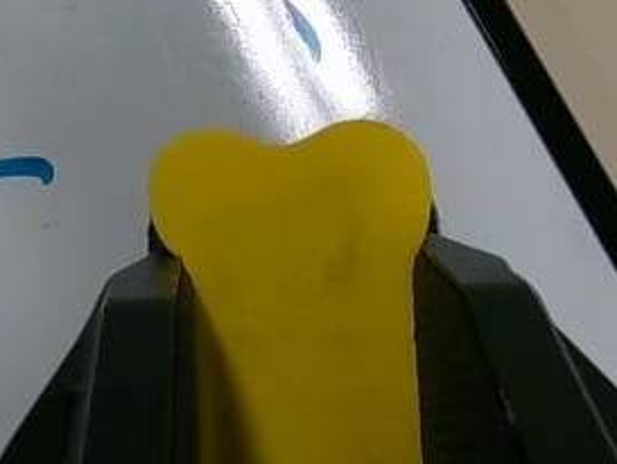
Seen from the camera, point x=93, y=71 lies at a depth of 0.125 metres.
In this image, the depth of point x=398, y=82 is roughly 0.125 metres.
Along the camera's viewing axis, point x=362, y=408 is 0.092 metres out.
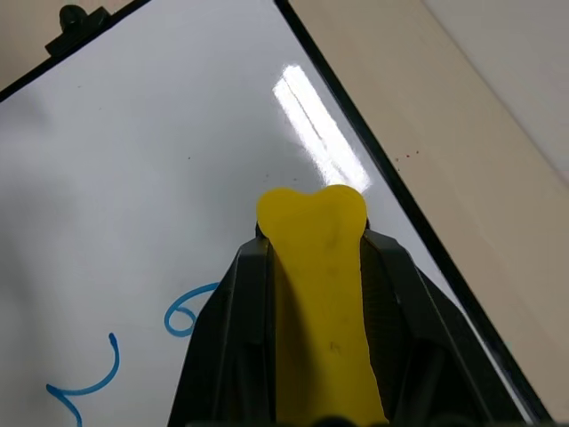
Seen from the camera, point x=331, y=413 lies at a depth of 0.087 metres.
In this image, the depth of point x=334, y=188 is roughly 0.095 metres.
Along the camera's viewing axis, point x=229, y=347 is 0.061 metres out.
